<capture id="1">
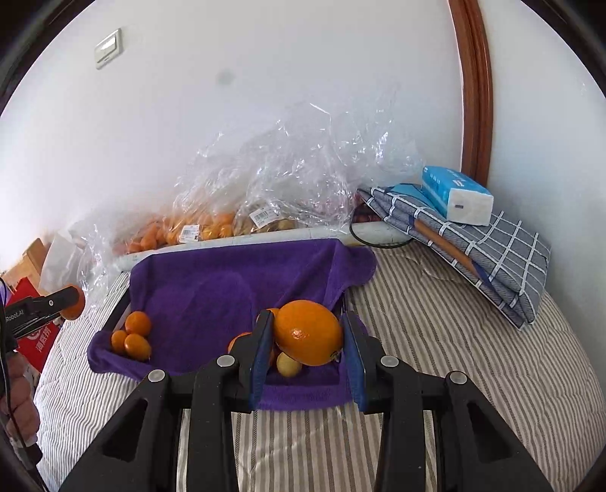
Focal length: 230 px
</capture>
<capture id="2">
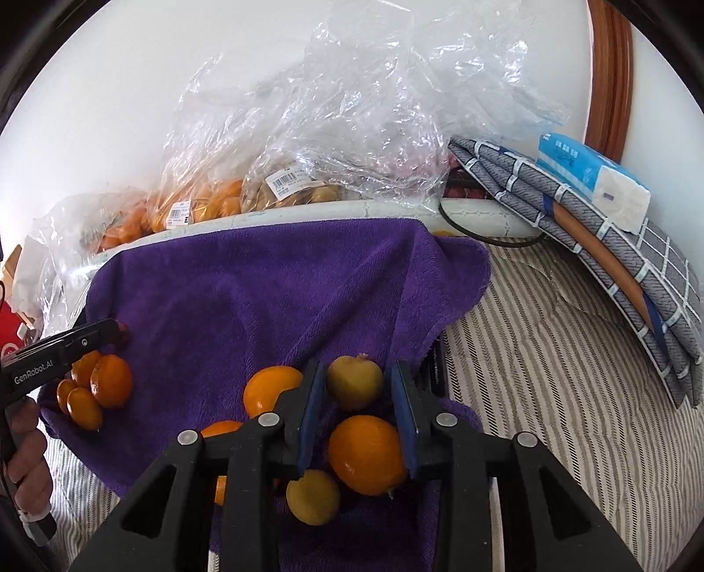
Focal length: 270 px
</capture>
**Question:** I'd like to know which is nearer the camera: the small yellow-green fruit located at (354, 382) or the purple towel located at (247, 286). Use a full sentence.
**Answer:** Comparing the small yellow-green fruit located at (354, 382) and the purple towel located at (247, 286), the smaller distance from the camera belongs to the small yellow-green fruit.

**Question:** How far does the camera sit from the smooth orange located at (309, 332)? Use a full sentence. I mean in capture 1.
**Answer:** The smooth orange located at (309, 332) is at a depth of 4 inches.

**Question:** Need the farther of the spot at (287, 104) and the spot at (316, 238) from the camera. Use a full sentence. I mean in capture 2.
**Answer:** For the spot at (287, 104) versus the spot at (316, 238), the deeper object is the spot at (287, 104).

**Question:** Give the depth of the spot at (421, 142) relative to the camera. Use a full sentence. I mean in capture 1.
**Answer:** The spot at (421, 142) appears at a camera distance of 17 inches.

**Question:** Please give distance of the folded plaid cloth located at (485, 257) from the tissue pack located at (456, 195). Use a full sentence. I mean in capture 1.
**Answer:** The distance separating the folded plaid cloth located at (485, 257) and the tissue pack located at (456, 195) is roughly 5 inches.

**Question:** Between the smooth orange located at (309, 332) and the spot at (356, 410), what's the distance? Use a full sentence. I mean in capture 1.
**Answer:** From the smooth orange located at (309, 332) to the spot at (356, 410) it is 5 inches.

